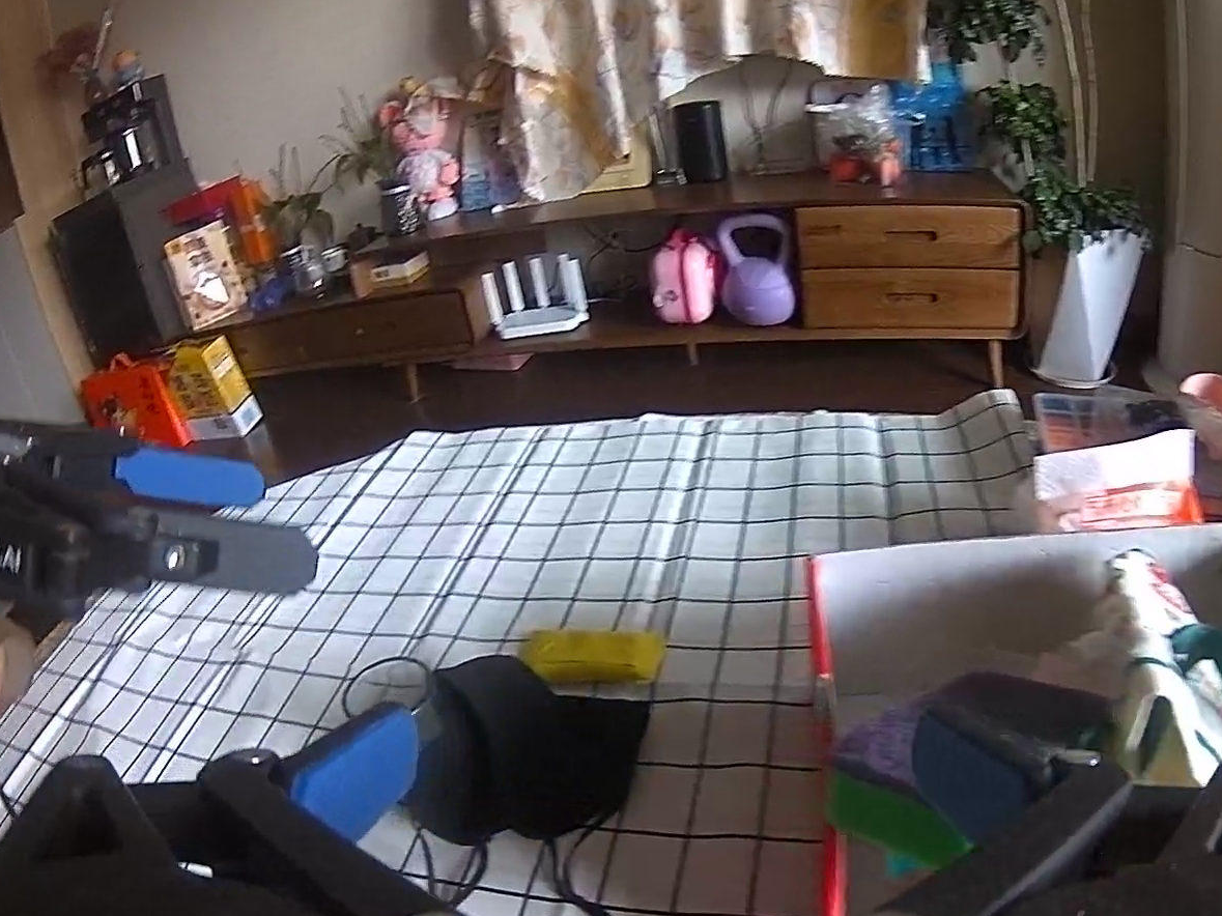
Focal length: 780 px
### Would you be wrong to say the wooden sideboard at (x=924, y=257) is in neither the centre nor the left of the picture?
no

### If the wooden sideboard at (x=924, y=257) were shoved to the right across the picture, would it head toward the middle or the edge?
the edge

